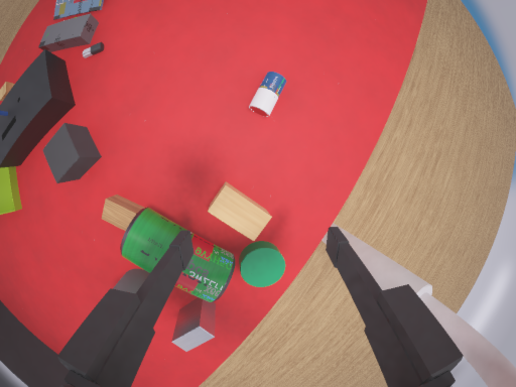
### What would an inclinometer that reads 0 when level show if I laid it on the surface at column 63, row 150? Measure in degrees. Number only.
0

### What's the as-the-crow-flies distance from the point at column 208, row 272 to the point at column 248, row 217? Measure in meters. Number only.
0.073

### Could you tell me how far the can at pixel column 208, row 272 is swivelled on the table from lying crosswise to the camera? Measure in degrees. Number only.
31

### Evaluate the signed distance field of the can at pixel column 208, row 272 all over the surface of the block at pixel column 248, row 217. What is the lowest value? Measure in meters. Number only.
0.029

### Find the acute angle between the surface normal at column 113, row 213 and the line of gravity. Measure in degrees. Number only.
0

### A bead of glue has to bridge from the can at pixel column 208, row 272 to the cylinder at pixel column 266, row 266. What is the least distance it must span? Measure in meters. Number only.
0.010

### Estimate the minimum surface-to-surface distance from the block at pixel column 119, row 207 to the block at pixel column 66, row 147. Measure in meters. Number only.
0.054

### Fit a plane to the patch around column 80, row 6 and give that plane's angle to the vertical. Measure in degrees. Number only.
60

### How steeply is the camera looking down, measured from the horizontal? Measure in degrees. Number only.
77

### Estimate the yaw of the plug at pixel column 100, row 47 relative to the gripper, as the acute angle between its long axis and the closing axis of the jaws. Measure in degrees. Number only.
6

